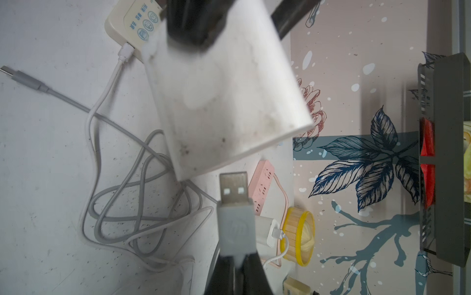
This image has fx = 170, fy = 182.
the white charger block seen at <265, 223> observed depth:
12.9 inches
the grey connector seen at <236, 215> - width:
0.6 inches
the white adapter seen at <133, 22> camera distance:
7.7 inches
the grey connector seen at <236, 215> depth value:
2.7 inches
